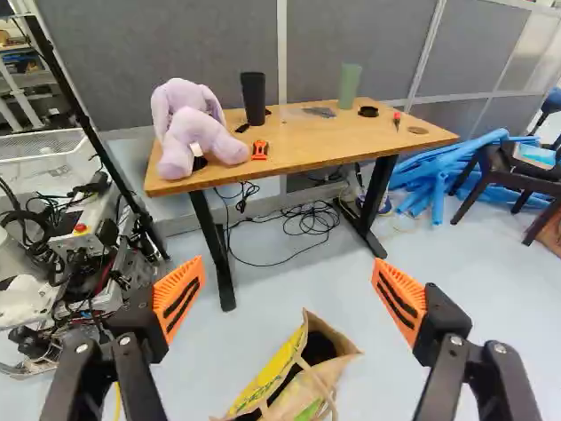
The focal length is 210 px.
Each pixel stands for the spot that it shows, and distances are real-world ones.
point 288,220 distance from point 385,200:
660 mm
more remote of point 343,127 and point 385,200:
point 385,200
farther from viewpoint point 288,220 vs point 270,103:
point 288,220
larger camera distance point 331,270 or point 151,16:
point 331,270
